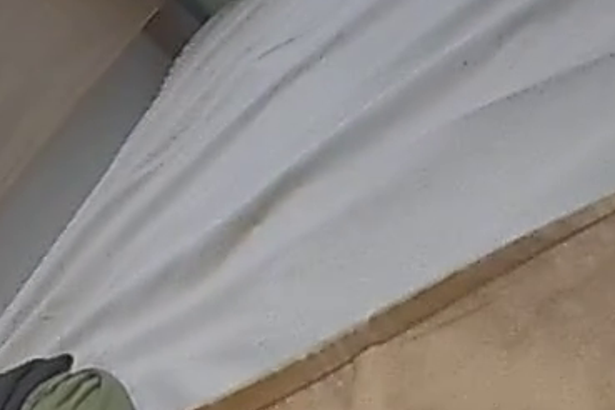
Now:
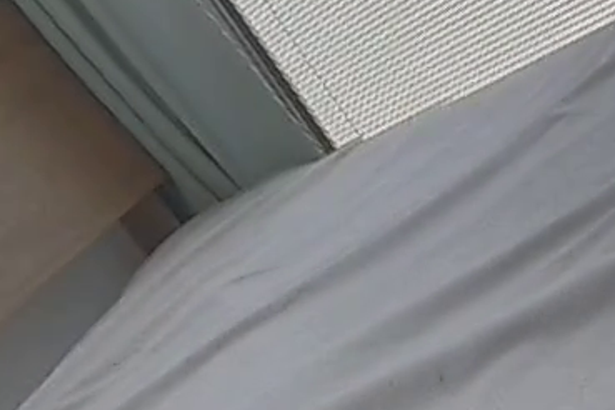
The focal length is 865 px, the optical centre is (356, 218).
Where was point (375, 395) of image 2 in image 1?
[414, 88]
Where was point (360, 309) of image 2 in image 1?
[389, 38]
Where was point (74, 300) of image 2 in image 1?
[117, 101]
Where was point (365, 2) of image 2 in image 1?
out of view
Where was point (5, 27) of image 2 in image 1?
out of view
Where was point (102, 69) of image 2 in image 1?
out of view
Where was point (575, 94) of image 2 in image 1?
out of view
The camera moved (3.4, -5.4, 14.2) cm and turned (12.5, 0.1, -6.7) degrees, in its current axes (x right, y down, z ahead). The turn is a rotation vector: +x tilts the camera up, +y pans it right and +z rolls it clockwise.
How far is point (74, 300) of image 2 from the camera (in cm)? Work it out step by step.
In image 1: (117, 101)
Lens distortion: too large to triangulate
Estimated depth ≈ 121.7 cm
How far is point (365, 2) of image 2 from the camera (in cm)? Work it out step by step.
In image 1: out of view, so can't triangulate
Estimated depth ≈ 120.1 cm
